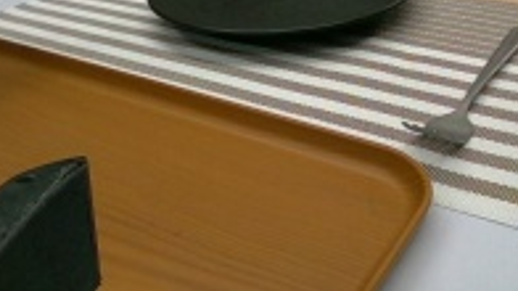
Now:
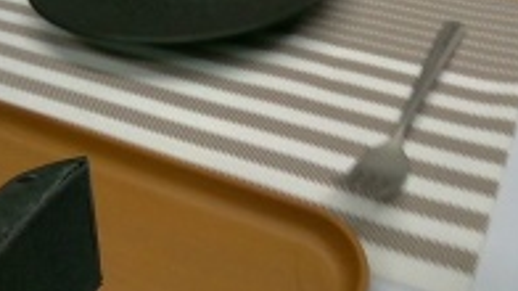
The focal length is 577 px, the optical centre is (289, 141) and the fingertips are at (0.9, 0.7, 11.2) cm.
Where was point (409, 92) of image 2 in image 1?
[475, 78]
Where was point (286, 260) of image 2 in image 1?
[362, 188]
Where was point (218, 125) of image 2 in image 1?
[304, 98]
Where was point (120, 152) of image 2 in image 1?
[223, 111]
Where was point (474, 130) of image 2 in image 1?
out of view
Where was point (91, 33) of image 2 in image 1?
[199, 27]
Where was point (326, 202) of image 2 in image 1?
[399, 149]
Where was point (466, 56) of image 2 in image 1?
out of view
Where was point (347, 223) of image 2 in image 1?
[416, 163]
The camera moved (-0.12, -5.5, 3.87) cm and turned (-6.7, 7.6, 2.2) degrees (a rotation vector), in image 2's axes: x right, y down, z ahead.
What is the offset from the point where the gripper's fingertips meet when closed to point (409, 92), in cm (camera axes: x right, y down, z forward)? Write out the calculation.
Same point in image 1: (475, 78)
Lens distortion: small
With the camera's turn undone = (475, 78) rotated by (6.7, -7.6, -2.2) degrees = (393, 6)
Parallax in y = 6 - 92 = -86 px
Pixels from centre = 6 - 141 = -135 px
Depth = (focal length · move down - pixels from centre · move ahead) / parallax = (577 · (-5.5) - (-135) · 3.87) / (-86) = (-3173.5 - (-522.45)) / (-86) = -2651.05 / (-86) = 30.8 cm
Right of the camera = (x - centre x) · depth / focal length = (409 - 289) · 30.8 / 577 = 6.4 cm
Down from the camera = (y - centre y) · depth / focal length = (92 - 141) · 30.8 / 577 = -2.6 cm
From the fingertips = (right, down, depth) - fingertips = (6.4, -2.6, 30.8) - (0.9, 0.7, 11.2) = (5.5, -3.3, 19.6) cm
Is that point where the fingertips would close? no
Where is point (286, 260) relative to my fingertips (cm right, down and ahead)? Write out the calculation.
Same point in image 1: (362, 188)
Lens distortion: small
With the camera's turn undone = (362, 188) rotated by (6.7, -7.6, -2.2) degrees = (285, 119)
Parallax in y = 119 - 260 = -141 px
Pixels from centre = 119 - 141 = -22 px
Depth = (focal length · move down - pixels from centre · move ahead) / parallax = (577 · (-5.5) - (-22) · 3.87) / (-141) = (-3173.5 - (-85.14)) / (-141) = -3088.36 / (-141) = 21.9 cm
Right of the camera = (x - centre x) · depth / focal length = (286 - 289) · 21.9 / 577 = -0.1 cm
Down from the camera = (y - centre y) · depth / focal length = (260 - 141) · 21.9 / 577 = 4.5 cm
From the fingertips = (right, down, depth) - fingertips = (-0.1, 4.5, 21.9) - (0.9, 0.7, 11.2) = (-1.0, 3.8, 10.7) cm
Is that point where the fingertips would close? no
